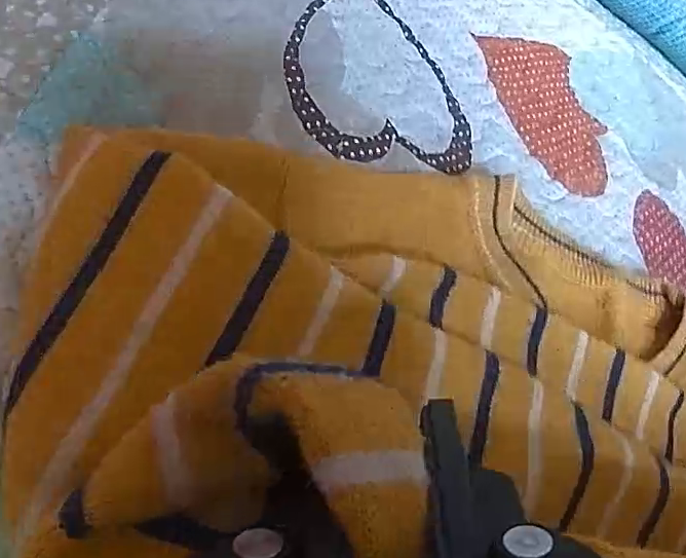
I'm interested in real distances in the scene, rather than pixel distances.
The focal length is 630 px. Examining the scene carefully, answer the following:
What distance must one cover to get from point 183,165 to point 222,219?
0.066 ft

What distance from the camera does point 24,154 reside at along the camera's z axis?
17.7 cm

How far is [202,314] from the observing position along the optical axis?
0.163 metres

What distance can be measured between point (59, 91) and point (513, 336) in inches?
7.17

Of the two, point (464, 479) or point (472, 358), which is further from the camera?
point (472, 358)

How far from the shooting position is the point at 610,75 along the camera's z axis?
1.278 feet

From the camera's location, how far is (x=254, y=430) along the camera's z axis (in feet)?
0.378

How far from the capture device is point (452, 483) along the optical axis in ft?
0.326

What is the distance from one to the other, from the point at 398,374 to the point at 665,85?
388mm

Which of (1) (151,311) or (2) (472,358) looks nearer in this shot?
(1) (151,311)

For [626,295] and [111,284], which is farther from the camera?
[626,295]

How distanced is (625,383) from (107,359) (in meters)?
0.195

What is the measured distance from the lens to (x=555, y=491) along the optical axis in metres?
0.186

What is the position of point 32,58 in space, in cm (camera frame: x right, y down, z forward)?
(-10.9, -7.5, 19.1)

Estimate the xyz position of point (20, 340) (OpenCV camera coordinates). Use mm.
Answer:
(-82, 16, 144)

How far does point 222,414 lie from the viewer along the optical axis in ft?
0.378

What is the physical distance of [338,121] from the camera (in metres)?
0.258
